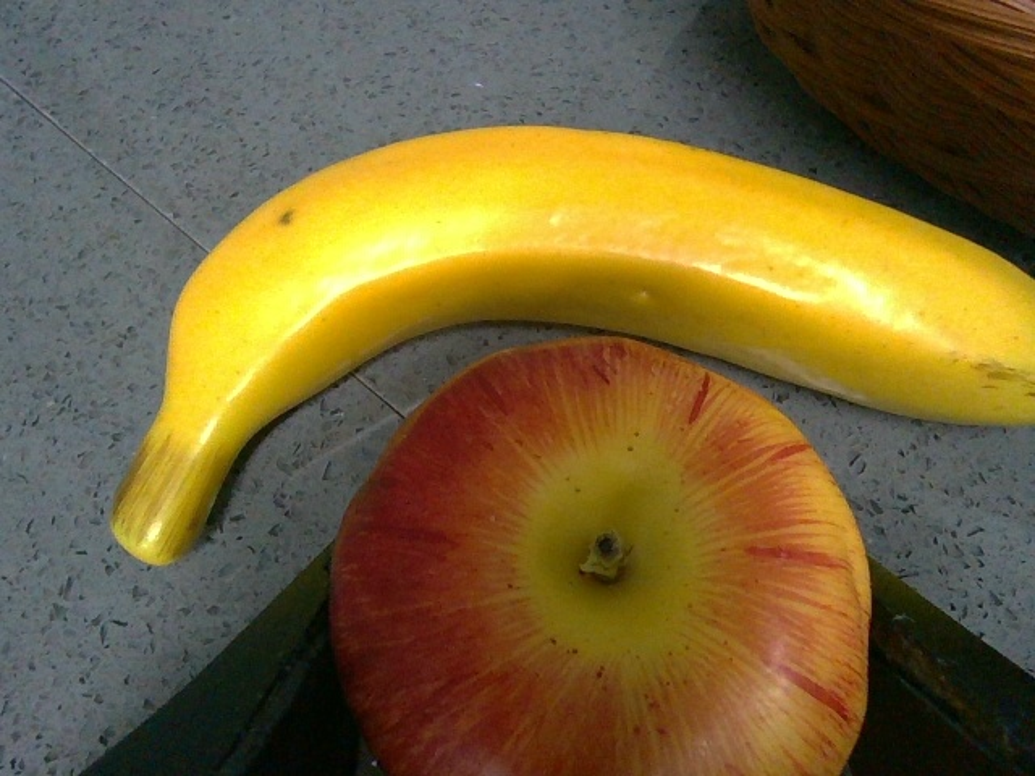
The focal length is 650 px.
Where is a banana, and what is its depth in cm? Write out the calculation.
Location: (760, 267)
Edges: (167, 370), (967, 241)
Size in pixels = √((967 - 167)² + (370 - 241)²) = 810 px
True size ≈ 16.0 cm
Depth = focal length · true size / size in pixels = 650 · 16.0 / 810 = 12.8 cm
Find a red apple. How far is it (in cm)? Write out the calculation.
Location: (602, 574)
Edges: (335, 556), (864, 556)
Size in pixels = 864 - 335 = 529 px
True size ≈ 5.9 cm
Depth = focal length · true size / size in pixels = 650 · 5.9 / 529 = 7.2 cm
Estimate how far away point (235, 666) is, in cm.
6.2
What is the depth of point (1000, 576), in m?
0.130
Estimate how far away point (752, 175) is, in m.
0.127
